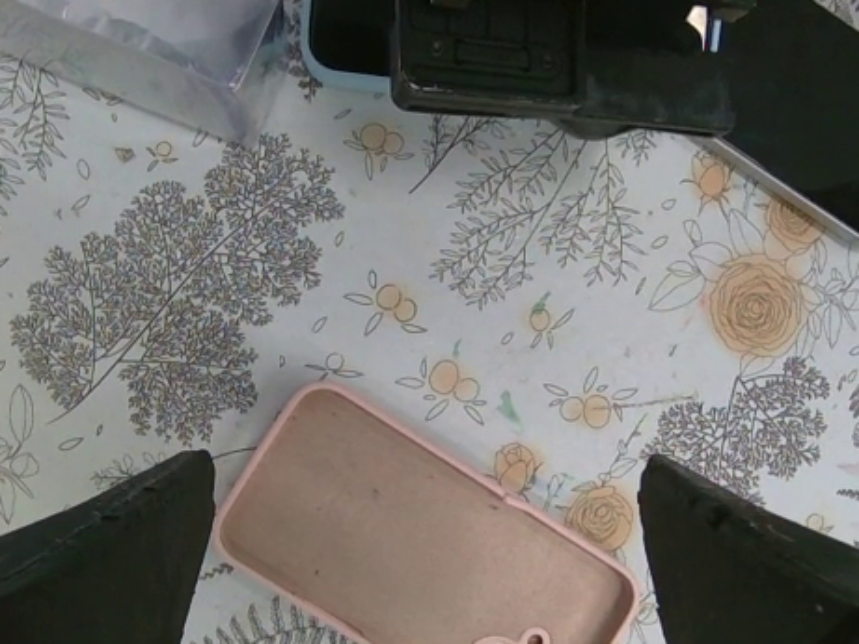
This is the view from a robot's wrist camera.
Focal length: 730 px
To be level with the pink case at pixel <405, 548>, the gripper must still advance 4 centimeters.
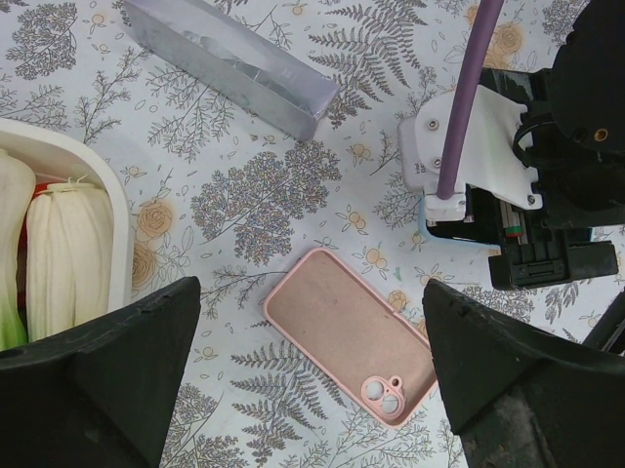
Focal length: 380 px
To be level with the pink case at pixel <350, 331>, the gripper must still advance 6 centimeters.
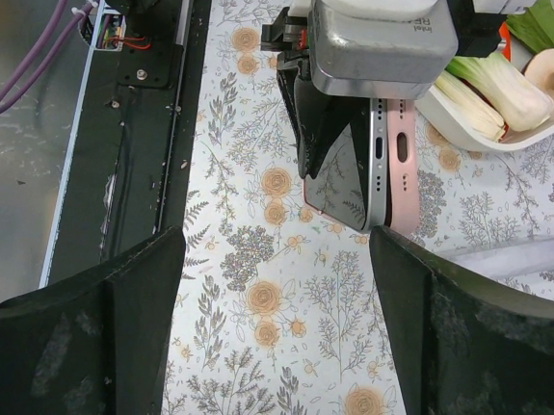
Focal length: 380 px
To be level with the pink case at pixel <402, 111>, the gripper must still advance 4 centimeters.
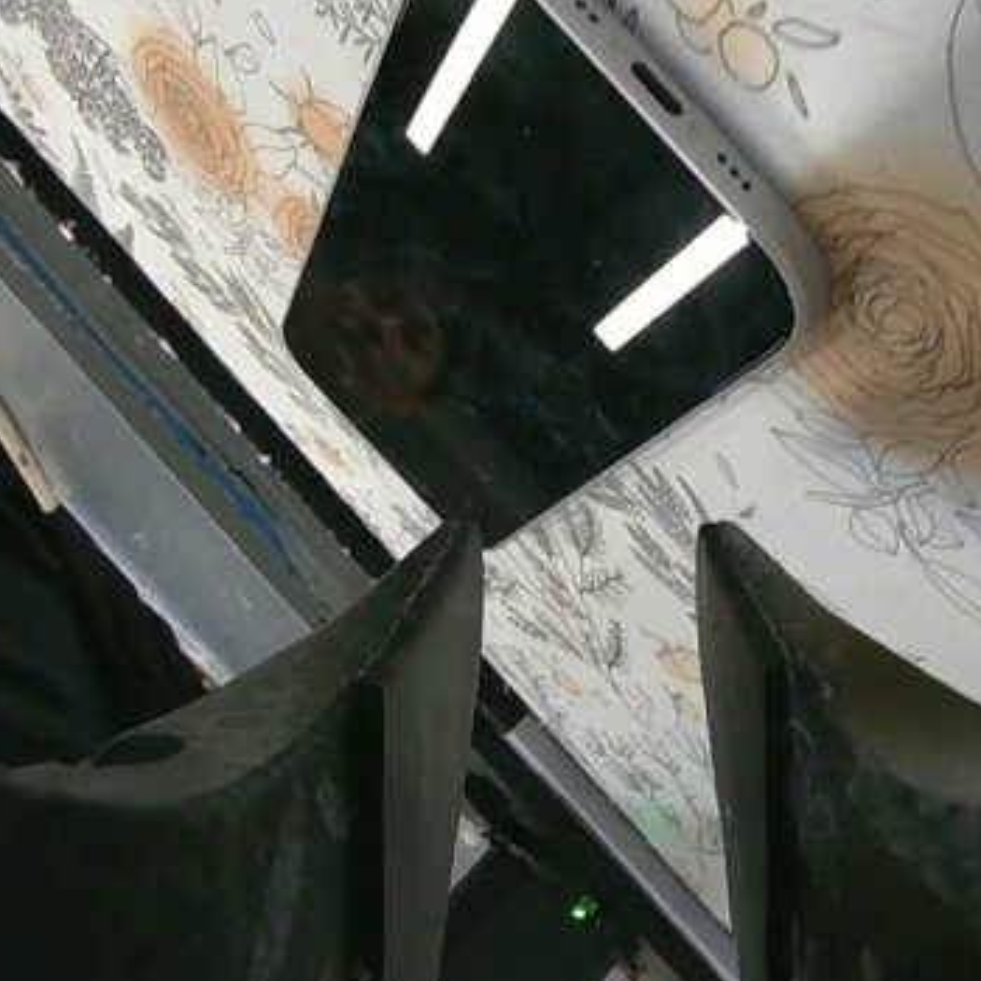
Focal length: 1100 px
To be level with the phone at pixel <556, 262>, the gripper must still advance 4 centimeters.
